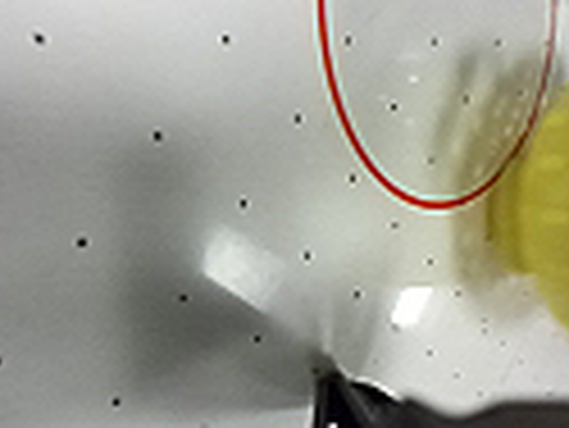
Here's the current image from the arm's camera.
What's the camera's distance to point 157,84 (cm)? 8.2 cm
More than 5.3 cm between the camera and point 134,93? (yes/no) yes
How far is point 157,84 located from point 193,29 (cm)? 1.4 cm
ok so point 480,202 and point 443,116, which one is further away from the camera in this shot point 480,202
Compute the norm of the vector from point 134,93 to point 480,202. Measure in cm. 13.1 cm
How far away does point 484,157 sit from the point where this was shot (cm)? 15.5 cm
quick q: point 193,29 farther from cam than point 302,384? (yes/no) no
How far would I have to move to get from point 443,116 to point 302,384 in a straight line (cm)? 9.6 cm
